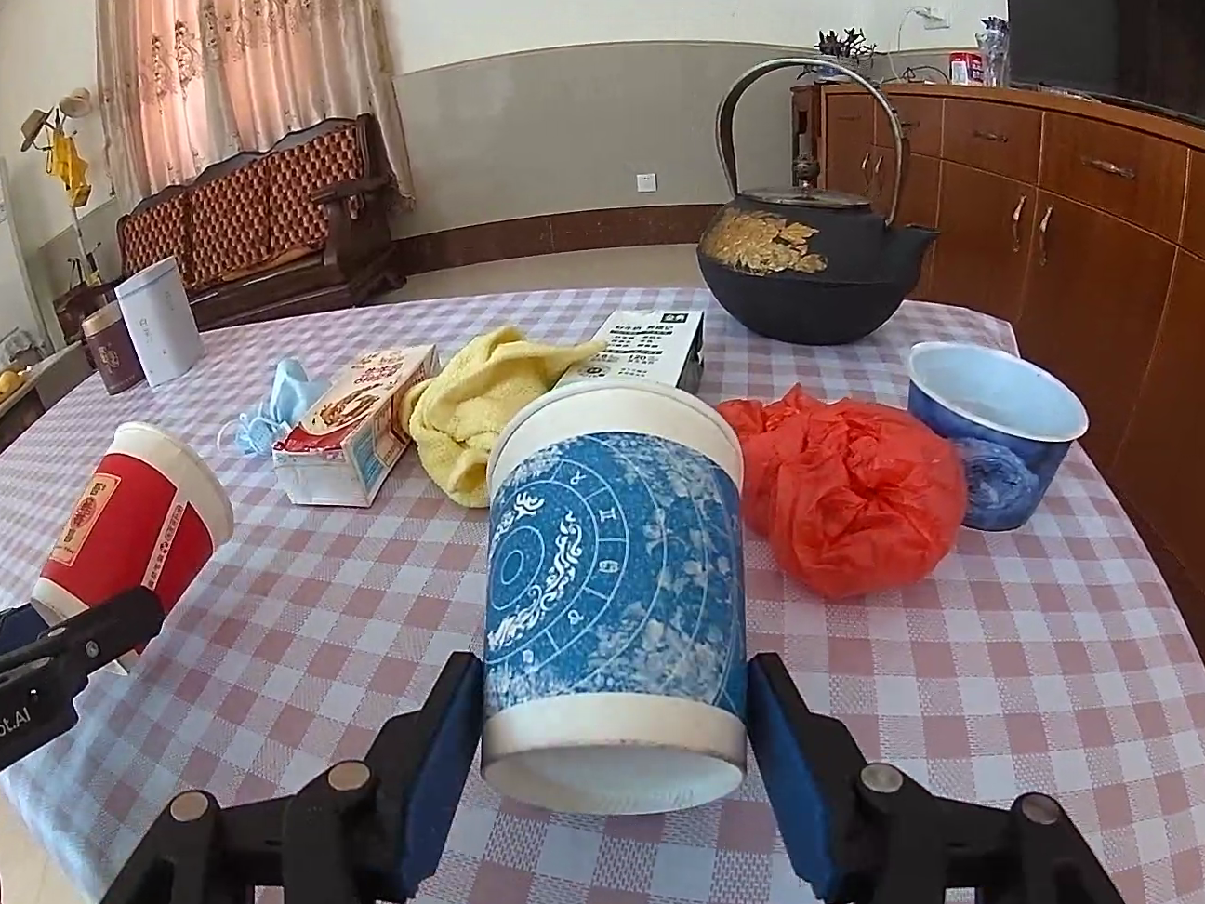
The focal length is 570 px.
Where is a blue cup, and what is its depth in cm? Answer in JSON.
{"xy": [615, 592], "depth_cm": 10.0}
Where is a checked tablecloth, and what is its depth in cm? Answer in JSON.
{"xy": [932, 713], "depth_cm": 14.3}
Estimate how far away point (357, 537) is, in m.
0.233
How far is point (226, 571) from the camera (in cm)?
22.2
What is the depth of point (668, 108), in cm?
196.9
